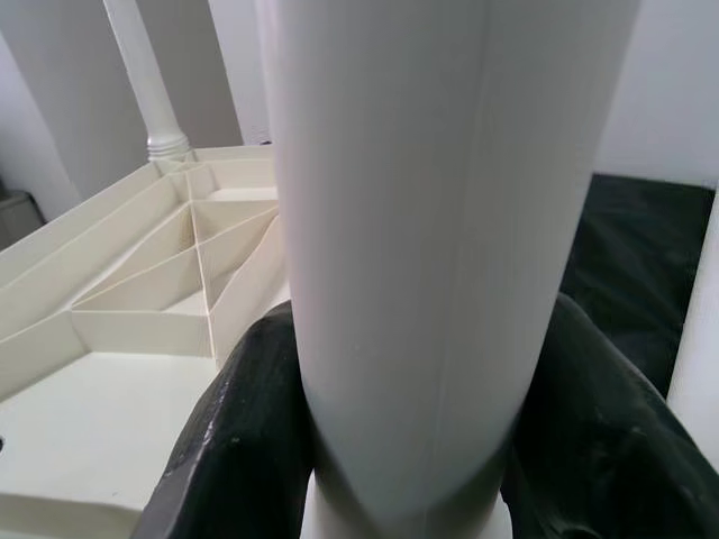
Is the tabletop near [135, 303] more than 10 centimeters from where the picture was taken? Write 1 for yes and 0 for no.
1
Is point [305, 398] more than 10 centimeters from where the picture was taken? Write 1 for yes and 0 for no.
0
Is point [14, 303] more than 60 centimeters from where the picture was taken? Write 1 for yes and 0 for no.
0
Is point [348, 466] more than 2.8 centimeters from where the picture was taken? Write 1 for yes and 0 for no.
1
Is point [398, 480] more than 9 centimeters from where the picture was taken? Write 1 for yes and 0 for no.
0
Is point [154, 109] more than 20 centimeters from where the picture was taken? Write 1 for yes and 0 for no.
1
